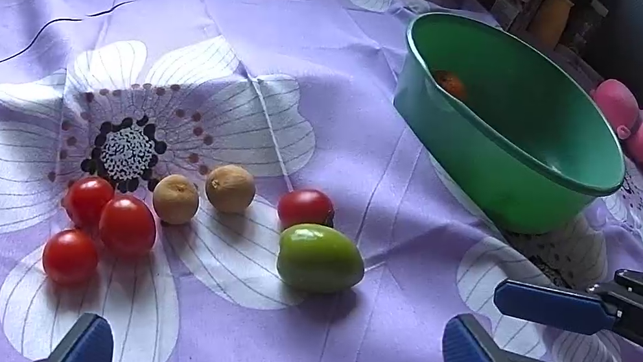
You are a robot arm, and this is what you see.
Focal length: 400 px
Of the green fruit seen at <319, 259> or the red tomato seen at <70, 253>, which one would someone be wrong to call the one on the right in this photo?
The red tomato
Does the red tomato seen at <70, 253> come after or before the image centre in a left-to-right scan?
Before
